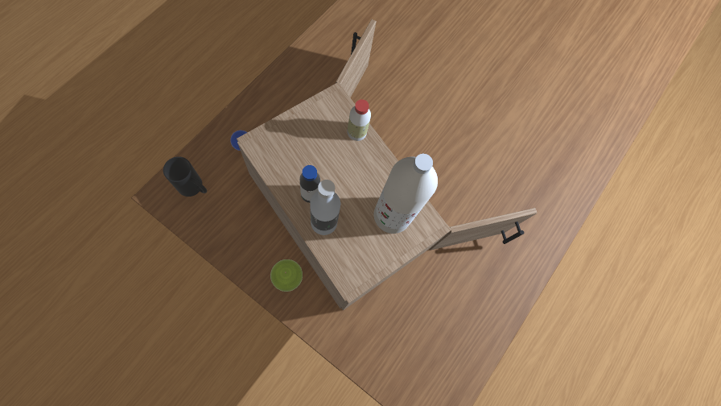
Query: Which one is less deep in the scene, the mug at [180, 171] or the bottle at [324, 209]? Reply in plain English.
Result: That would be the bottle.
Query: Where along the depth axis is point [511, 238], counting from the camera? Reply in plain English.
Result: 114.1 centimetres, roughly.
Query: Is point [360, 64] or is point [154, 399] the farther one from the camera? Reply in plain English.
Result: Point [154, 399] is farther.
